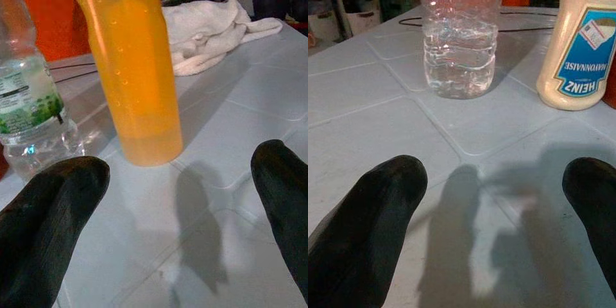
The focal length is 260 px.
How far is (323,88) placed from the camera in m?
0.250

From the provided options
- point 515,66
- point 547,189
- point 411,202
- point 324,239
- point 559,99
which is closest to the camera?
point 324,239

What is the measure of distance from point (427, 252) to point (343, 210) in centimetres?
6.4

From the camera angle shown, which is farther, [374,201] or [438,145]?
[438,145]

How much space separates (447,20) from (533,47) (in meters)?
0.196

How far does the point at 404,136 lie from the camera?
19.0cm

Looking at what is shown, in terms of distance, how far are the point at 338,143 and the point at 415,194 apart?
11.4cm

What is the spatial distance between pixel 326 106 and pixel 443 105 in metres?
0.097

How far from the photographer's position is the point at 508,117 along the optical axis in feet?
0.688

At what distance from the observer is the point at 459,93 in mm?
228

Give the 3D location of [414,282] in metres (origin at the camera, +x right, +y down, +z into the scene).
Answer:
(-0.020, 0.054, 0.111)

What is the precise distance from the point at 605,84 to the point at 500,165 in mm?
128

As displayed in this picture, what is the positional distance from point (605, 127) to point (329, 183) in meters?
0.200

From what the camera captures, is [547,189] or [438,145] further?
[438,145]

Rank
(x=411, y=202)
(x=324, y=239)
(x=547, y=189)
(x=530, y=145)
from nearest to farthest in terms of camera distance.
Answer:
(x=324, y=239), (x=411, y=202), (x=547, y=189), (x=530, y=145)

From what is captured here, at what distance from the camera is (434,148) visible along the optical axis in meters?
0.178

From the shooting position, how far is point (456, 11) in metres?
0.189

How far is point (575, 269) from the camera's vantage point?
4.43 inches

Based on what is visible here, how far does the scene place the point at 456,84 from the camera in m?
0.223

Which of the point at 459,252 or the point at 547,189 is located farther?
the point at 547,189

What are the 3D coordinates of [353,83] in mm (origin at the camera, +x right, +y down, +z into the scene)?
(-105, -68, 259)

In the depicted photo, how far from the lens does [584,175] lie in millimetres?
86

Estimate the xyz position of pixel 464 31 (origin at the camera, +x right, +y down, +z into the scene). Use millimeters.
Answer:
(2, -94, 198)
